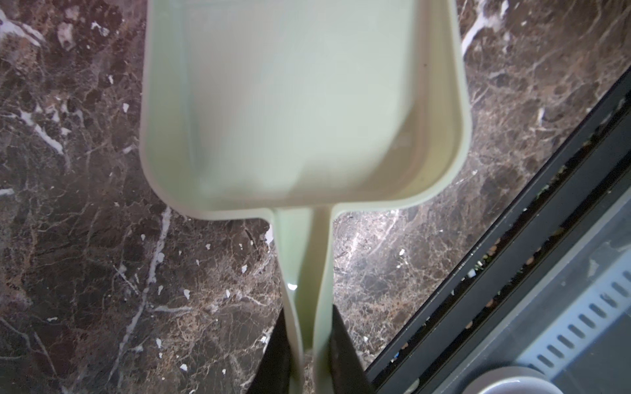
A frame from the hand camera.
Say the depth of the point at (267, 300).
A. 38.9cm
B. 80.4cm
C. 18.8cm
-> C
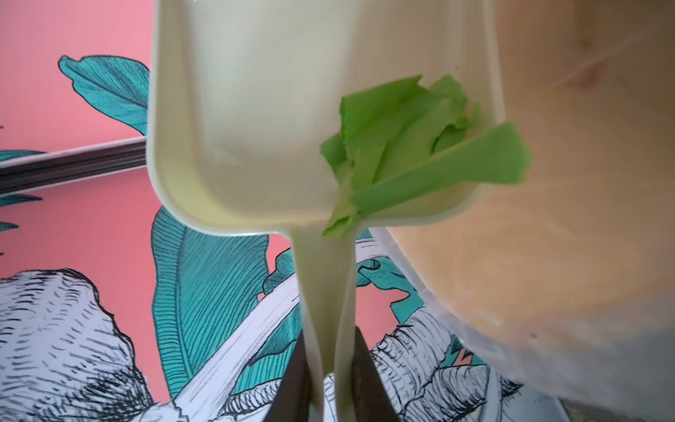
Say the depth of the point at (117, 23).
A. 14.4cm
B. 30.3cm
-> B
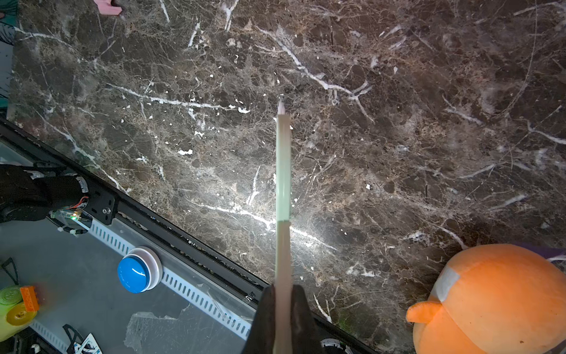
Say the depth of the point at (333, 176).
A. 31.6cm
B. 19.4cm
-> A
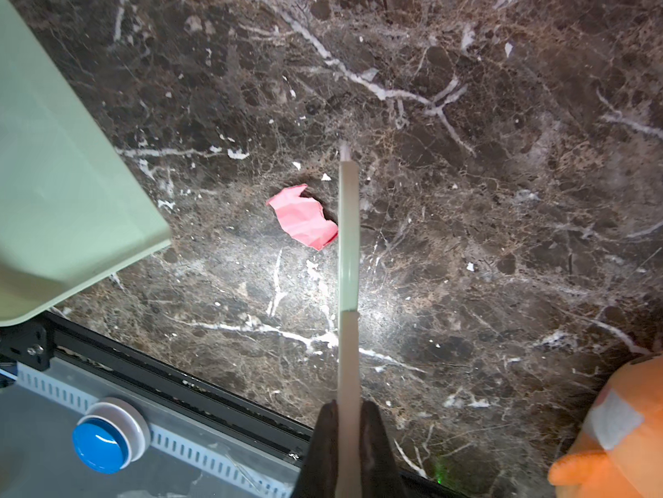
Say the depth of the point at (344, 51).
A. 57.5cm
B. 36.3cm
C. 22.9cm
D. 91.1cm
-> C
